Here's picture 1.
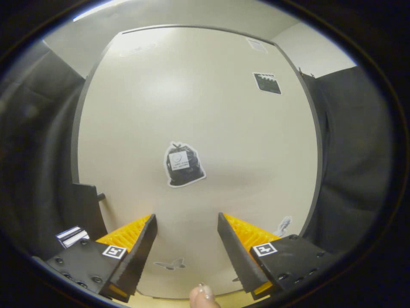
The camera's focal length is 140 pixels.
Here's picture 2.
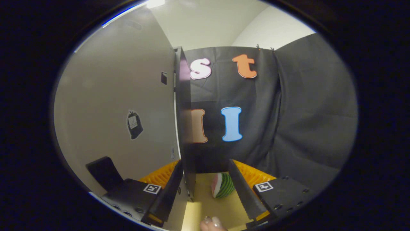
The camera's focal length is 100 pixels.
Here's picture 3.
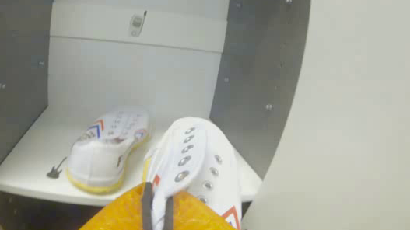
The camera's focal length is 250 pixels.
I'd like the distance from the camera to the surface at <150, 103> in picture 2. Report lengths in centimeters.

20 centimeters

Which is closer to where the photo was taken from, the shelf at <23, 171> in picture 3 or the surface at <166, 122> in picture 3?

the shelf at <23, 171> in picture 3

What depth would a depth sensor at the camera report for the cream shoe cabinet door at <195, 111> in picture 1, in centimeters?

15 centimeters

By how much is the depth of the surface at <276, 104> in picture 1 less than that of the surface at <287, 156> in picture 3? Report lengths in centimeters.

12 centimeters

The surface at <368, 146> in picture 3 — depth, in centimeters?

18 centimeters

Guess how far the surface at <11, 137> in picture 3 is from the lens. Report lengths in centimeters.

28 centimeters

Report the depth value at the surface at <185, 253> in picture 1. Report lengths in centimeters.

13 centimeters

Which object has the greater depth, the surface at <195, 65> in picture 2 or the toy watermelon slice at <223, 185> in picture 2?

the surface at <195, 65> in picture 2

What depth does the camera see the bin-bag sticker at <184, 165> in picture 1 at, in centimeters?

14 centimeters

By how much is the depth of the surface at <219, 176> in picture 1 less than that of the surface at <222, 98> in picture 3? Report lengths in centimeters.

35 centimeters

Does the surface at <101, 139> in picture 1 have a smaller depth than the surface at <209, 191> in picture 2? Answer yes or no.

yes

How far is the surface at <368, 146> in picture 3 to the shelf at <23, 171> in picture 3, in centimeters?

36 centimeters

